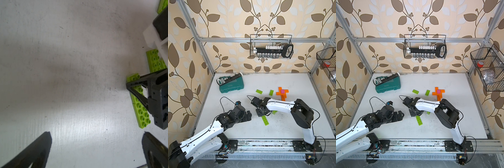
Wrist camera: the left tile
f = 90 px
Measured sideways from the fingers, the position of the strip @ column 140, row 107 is 10 centimetres right.
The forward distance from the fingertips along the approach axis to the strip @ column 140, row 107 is 11 centimetres.
